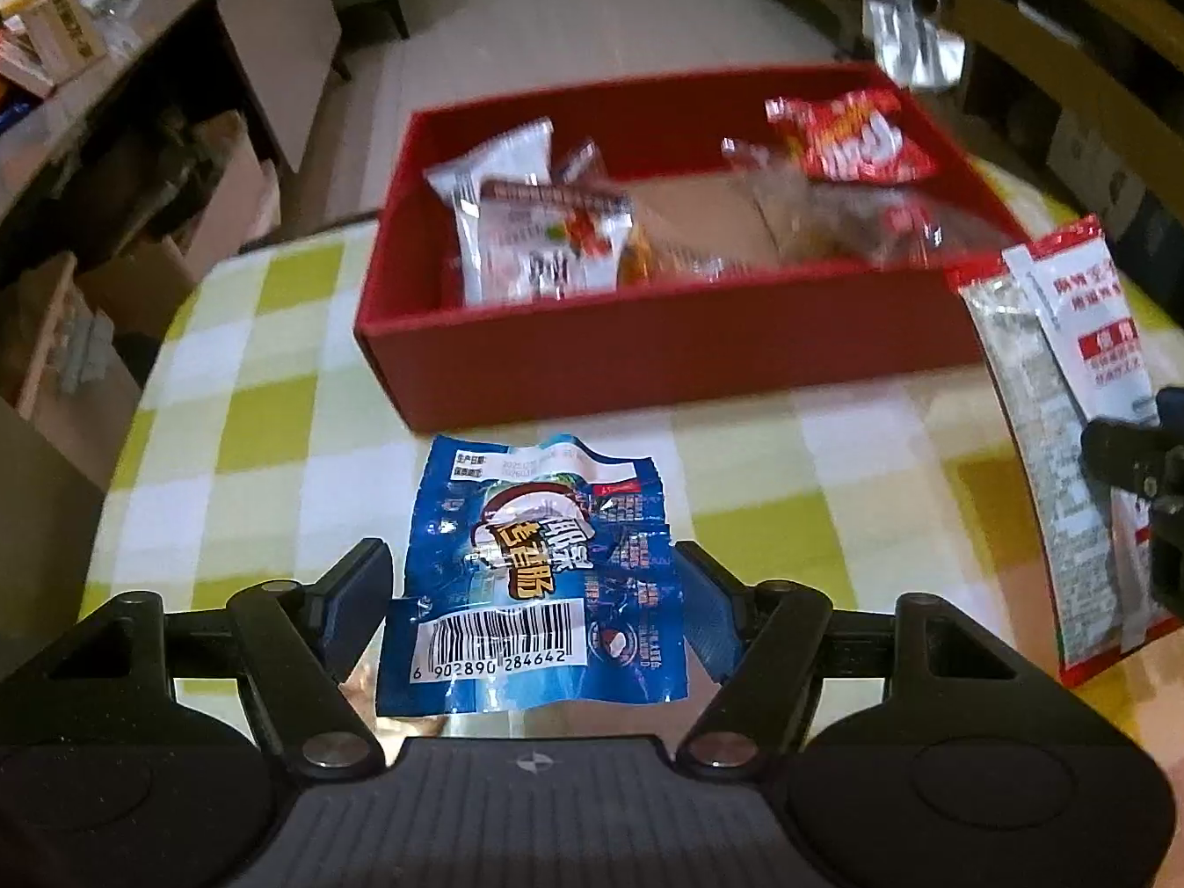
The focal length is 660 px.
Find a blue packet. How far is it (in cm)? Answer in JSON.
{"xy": [542, 589], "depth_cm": 13.9}
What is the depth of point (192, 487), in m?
0.30
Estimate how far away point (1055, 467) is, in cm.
14.4
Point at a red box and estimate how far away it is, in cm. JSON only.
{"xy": [659, 344], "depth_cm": 24.9}
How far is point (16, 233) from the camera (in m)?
0.29
